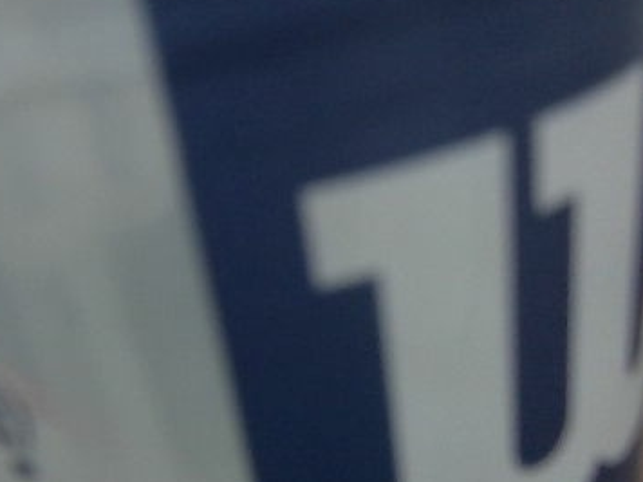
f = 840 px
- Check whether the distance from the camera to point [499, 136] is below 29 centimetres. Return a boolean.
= True
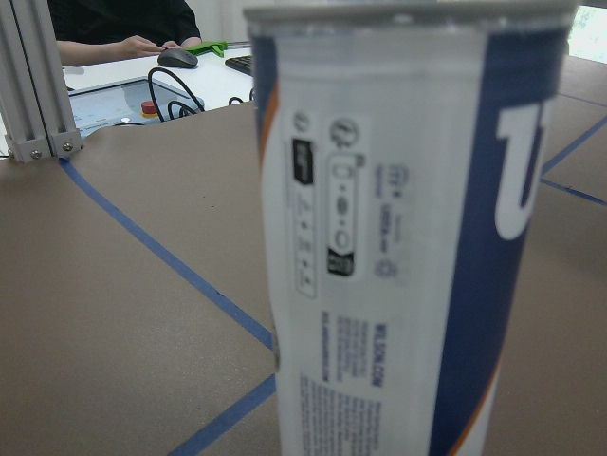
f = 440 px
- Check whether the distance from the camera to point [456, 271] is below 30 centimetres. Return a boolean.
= True
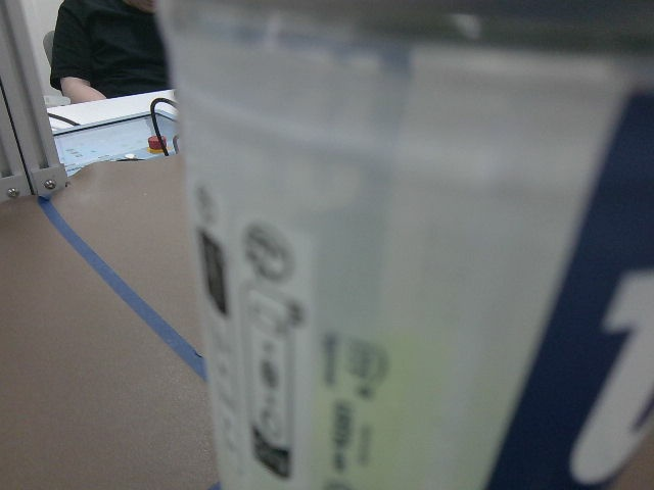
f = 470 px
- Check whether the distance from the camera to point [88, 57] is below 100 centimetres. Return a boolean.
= False
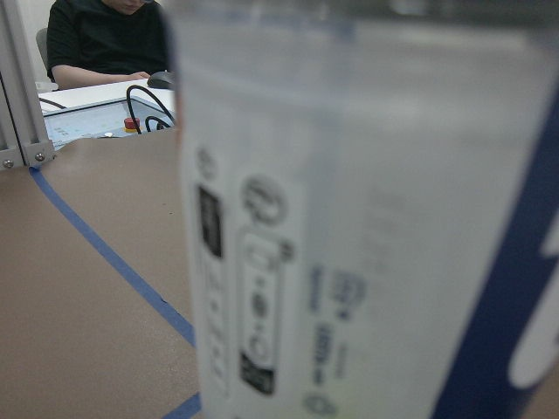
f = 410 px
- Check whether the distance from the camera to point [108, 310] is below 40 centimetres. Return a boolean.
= True
